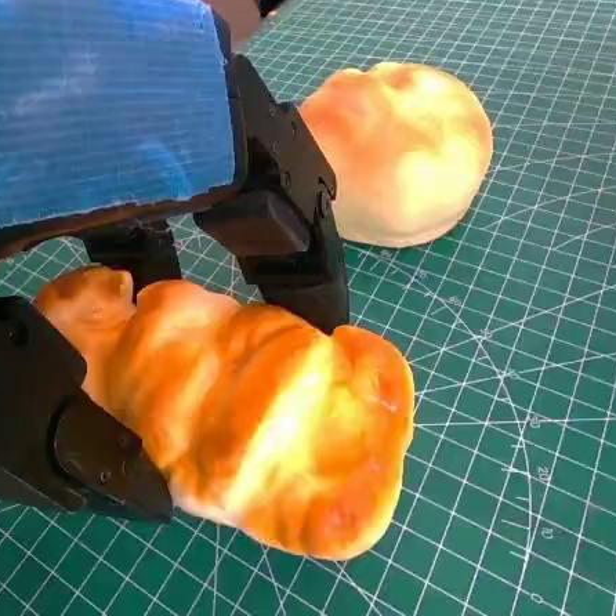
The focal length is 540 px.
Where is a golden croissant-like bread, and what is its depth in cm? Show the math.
Pixel: (274, 421)
Edge pixels: (186, 510), (242, 305)
Size in pixels = sqrt((242 - 186)**2 + (510 - 305)**2) = 213 px
Actual size ~ 4.7 cm
Depth = focal length * actual size / size in pixels = 540 * 4.7 / 213 = 11.9 cm
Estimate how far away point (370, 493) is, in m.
0.112
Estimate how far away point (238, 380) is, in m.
0.119
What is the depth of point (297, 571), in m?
0.140
